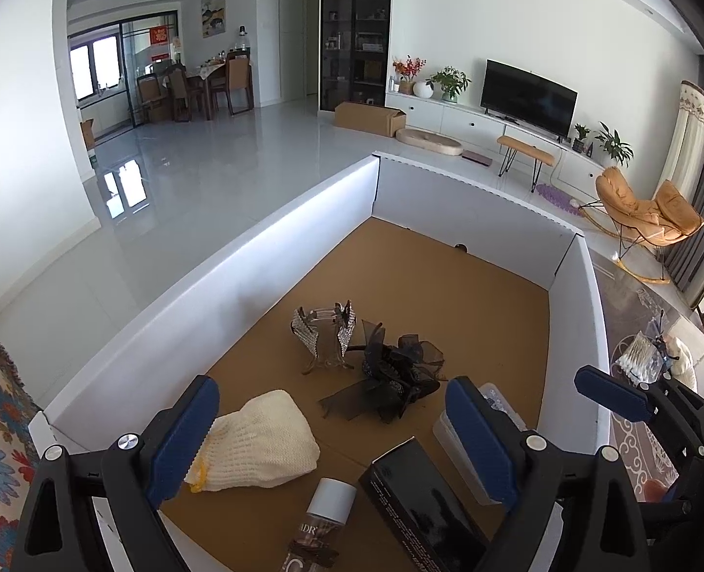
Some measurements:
### Please identify which of the black carton seen at (425,505) and the rhinestone bow clip seen at (322,339) is nearest the camera. Return JSON.
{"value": "black carton"}

### Is the cream knitted pouch seen at (264,441) farther from the camera than the white-walled box seen at (239,275)? Return JSON.
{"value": false}

### Is the tiled living-room floor seen at (191,168) less than 50in away from where the picture was taken? Return JSON.
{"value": false}

### What distance separates the surface at (138,159) from the camera? I need it in inches. A rough figure will do. Return JSON.
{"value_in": 91}

### Please tell me whether the surface at (338,228) or the surface at (139,380) is farther from the camera. Return JSON.
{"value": "surface at (338,228)"}

### Work out whether the surface at (248,122) or the surface at (355,142) is the more distant one. Return JSON.
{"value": "surface at (248,122)"}

### Which is nearest the camera out of the surface at (310,128) and the surface at (457,208)? Return JSON.
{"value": "surface at (457,208)"}

